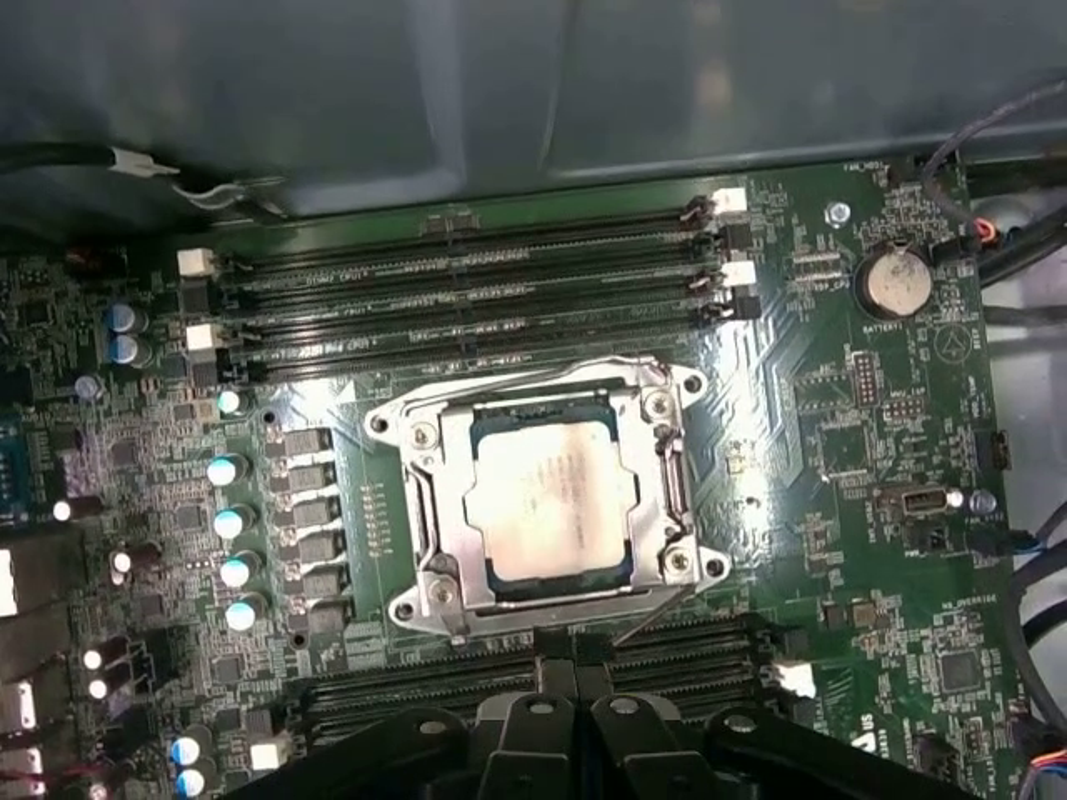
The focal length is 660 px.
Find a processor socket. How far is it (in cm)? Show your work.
Pixel: (546, 482)
Opposite edges: (408, 517), (686, 477)
Size in pixels = √((686 - 408)² + (517 - 477)²) = 281 px
Actual size ≈ 8.3 cm
Depth = focal length × actual size / size in pixels = 660 × 8.3 / 281 = 19.5 cm
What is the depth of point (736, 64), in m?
0.140
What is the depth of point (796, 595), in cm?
20.5
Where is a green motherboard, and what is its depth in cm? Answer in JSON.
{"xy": [846, 454], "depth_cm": 20.6}
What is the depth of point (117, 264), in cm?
19.4
